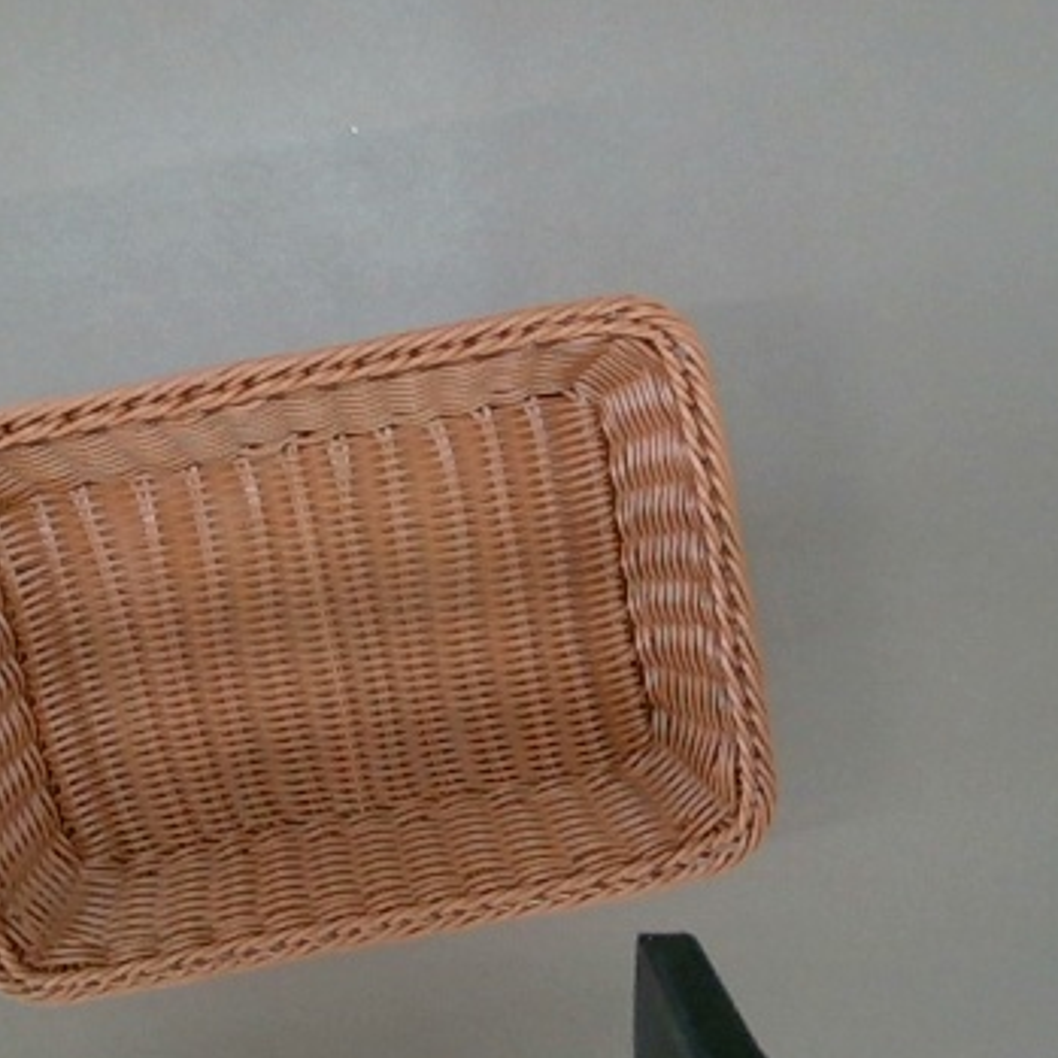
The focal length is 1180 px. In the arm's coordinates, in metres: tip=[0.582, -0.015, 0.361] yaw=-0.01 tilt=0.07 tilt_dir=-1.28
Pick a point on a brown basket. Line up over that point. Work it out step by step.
Brown basket: pixel (341, 647)
Going straight down, the gripper lands at: (325, 542)
Offset right in the picture ≈ 0.005 m
Offset up in the picture ≈ -0.045 m
Picture right, in the arm's axes = (cos(yaw), sin(yaw)) = (cos(-0.01), sin(-0.01)) = (1.000, -0.010)
Picture up, in the arm's axes = (-sin(yaw), cos(yaw)) = (0.010, 1.000)
Move = offset right * picture right + offset up * picture up = 0.005 * (1.000, -0.010) + (-0.045) * (0.010, 1.000) = (0.005, -0.045) m
Goal = tip + move = (0.582, -0.015) + (0.005, -0.045) = (0.587, -0.060) m
Length of the move = sqrt(0.005^2 + (-0.045)^2) = 0.045 m
Lined up before moving (within 0.02 m)? 0.045 >= 0.02, so no
